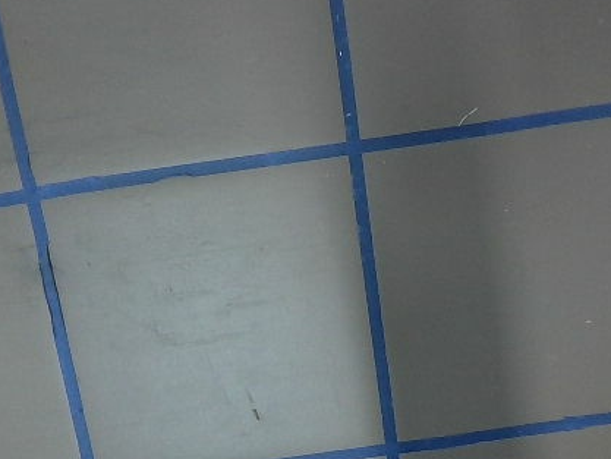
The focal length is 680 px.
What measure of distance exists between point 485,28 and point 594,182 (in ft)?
0.456

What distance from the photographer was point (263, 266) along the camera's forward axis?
513 mm

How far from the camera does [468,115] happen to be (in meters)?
0.498

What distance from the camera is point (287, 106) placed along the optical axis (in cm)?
49.9

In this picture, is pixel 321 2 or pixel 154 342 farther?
pixel 154 342

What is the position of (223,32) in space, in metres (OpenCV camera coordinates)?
(-0.058, -0.139, 0.493)

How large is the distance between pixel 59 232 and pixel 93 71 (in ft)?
0.396

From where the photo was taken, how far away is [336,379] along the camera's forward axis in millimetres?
524

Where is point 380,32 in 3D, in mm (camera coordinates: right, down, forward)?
(53, -140, 492)

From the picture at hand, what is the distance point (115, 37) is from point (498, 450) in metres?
0.428

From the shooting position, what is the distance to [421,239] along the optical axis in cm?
50.9

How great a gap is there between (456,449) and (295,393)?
13.7 cm

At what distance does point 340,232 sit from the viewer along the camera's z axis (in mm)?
509

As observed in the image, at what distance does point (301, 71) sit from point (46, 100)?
185 mm

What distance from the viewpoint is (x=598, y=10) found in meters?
0.488

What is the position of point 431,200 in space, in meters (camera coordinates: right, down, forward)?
(0.094, -0.022, 0.506)

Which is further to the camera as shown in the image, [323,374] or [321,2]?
[323,374]

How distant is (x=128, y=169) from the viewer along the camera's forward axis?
0.505 m

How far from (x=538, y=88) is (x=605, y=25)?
0.064 meters

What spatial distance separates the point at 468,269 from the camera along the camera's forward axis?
1.679 ft
